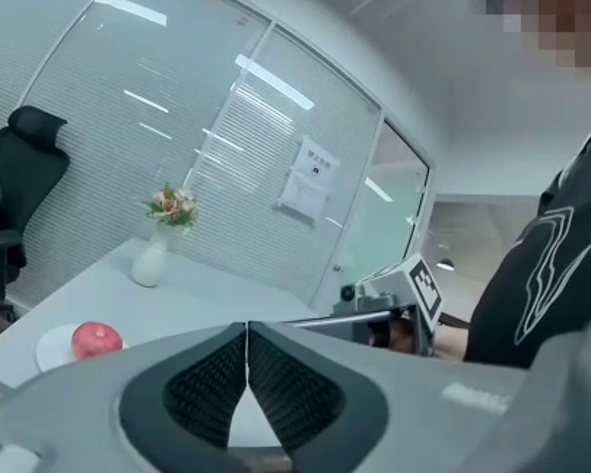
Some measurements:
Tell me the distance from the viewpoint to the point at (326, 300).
I'd say 173.9 cm.
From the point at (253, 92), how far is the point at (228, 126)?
It comes to 28.7 cm.
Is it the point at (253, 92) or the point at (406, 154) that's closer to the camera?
The point at (253, 92) is nearer.
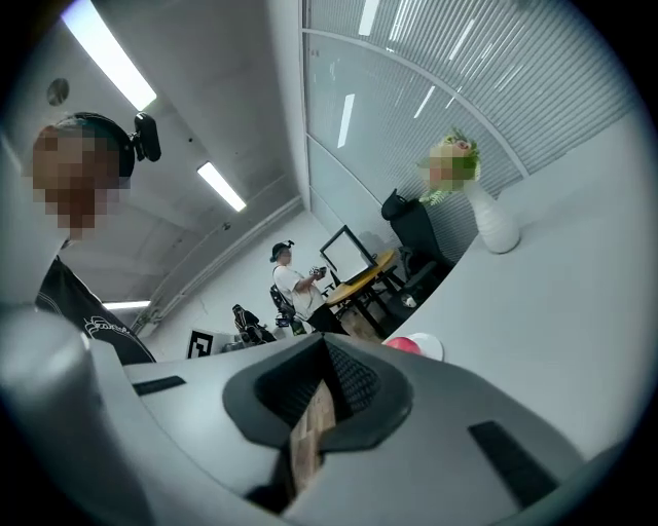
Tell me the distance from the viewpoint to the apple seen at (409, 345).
I'd say 24.4 cm.
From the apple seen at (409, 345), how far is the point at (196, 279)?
It comes to 449.0 cm.
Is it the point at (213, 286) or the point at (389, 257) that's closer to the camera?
The point at (389, 257) is nearer.
